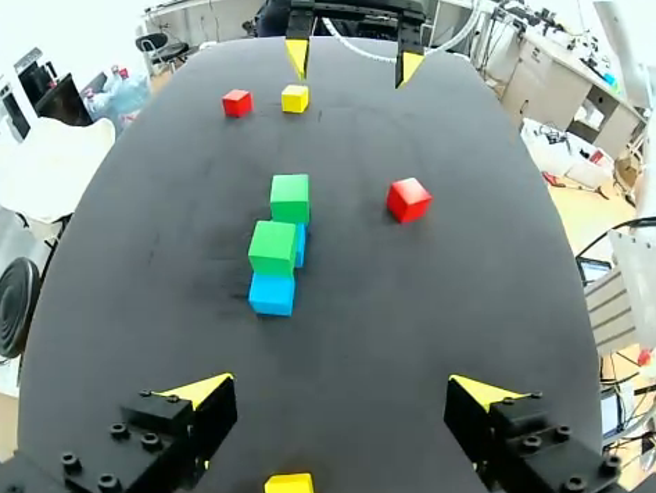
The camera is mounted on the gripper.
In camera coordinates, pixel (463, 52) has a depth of 204.9 centimetres.
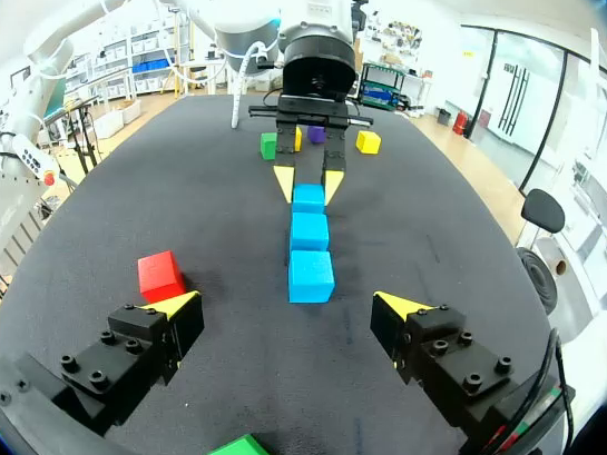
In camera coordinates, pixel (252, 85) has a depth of 343.0 centimetres.
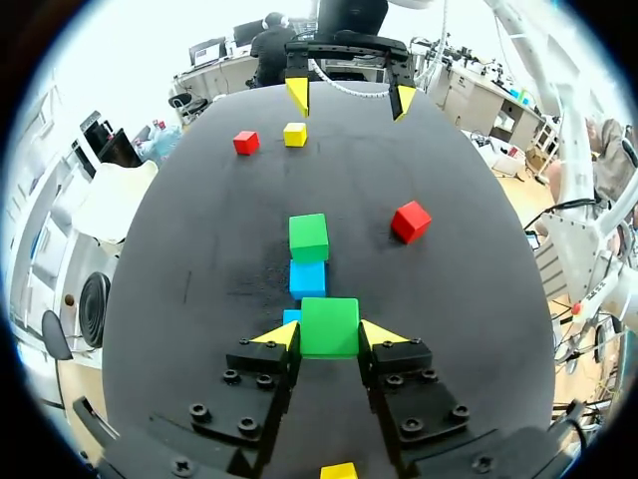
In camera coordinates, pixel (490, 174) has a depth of 30.3 centimetres.
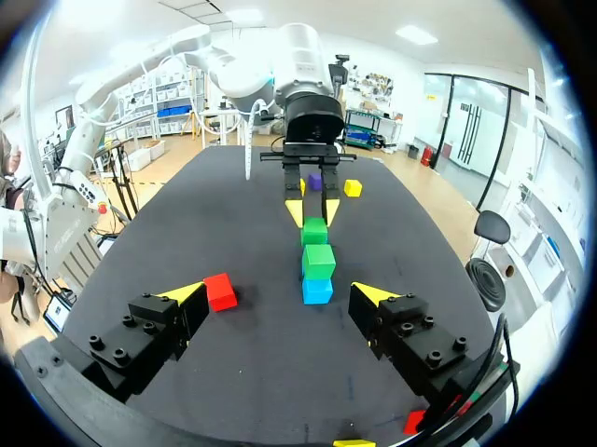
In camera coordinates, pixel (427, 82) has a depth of 290.9 centimetres.
